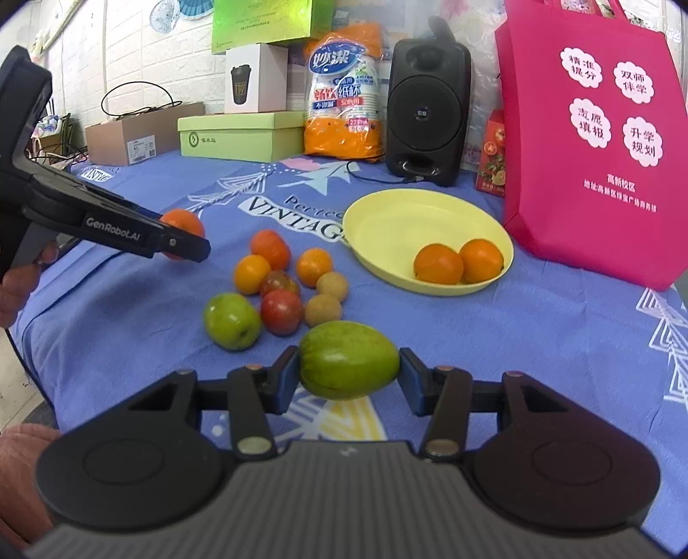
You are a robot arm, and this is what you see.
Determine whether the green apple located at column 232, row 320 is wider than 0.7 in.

yes

